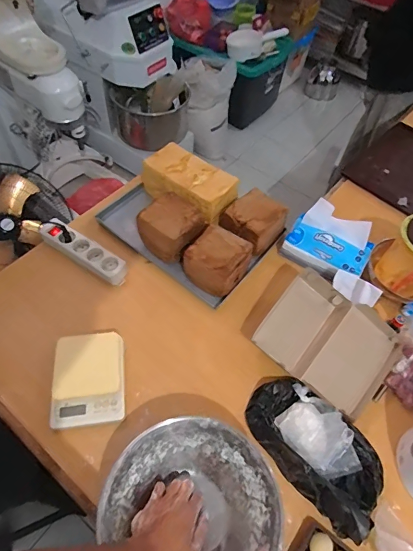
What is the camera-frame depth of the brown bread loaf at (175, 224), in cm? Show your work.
Edges: (187, 202), (148, 250)
Physical span across the line of sight ≈ 14.5 cm
Apparent span = √((187 − 148)² + (250 − 202)²) = 62 px
Focal length ≈ 380 px
Depth = focal length × physical span / apparent span = 380 × 14.5 / 62 = 88.9 cm
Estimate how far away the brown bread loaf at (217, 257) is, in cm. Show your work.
Edges: (231, 232), (201, 289)
Physical span across the line of sight ≈ 14.3 cm
Apparent span = √((231 − 201)² + (289 − 232)²) = 64 px
Depth = focal length × physical span / apparent span = 380 × 14.3 / 64 = 84.9 cm
